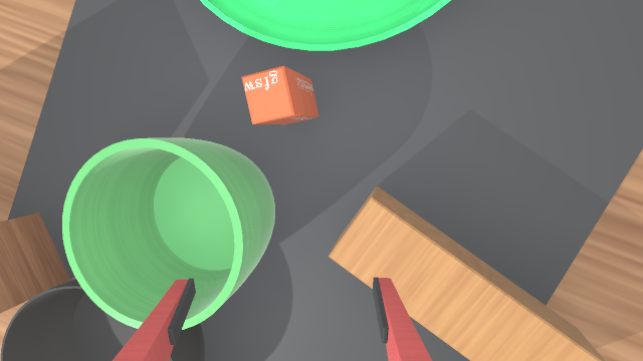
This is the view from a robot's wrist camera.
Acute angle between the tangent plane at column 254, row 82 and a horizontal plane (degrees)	0 degrees
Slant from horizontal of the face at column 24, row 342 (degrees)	87 degrees
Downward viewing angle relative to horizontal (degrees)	77 degrees
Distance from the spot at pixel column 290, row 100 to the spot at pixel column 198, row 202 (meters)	0.089 meters
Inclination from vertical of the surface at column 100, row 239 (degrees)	2 degrees
